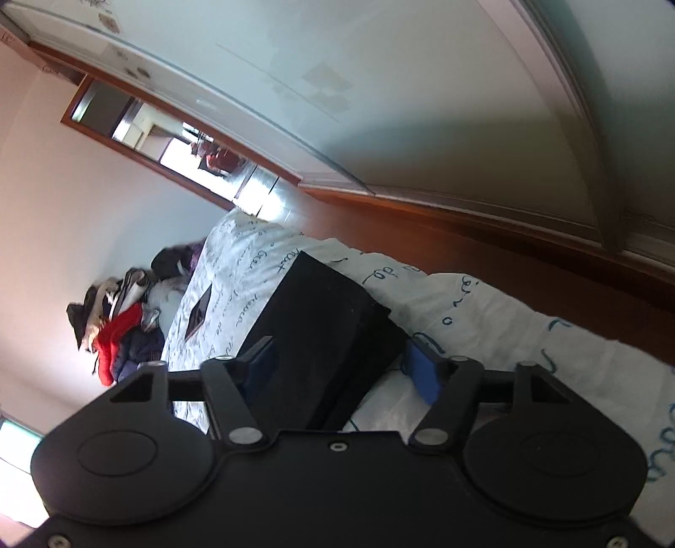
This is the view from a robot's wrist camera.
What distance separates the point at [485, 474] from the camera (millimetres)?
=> About 42 mm
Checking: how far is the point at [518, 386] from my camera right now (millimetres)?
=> About 72 mm
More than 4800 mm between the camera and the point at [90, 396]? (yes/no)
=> No
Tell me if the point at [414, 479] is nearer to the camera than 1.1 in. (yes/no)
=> No
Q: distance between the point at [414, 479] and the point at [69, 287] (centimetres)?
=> About 295 cm
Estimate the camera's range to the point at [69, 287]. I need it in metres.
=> About 1.92 m
